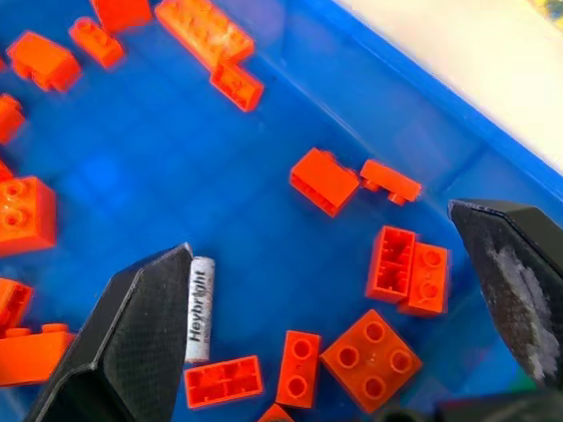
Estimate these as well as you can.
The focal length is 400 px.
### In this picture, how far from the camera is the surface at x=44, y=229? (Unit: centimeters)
approx. 18.0cm

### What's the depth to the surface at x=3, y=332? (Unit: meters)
approx. 0.165m

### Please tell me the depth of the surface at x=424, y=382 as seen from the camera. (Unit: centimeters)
approx. 17.0cm

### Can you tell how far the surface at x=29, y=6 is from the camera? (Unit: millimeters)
approx. 241mm

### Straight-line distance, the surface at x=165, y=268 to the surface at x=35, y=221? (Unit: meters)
approx. 0.120m

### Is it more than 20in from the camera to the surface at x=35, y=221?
nope

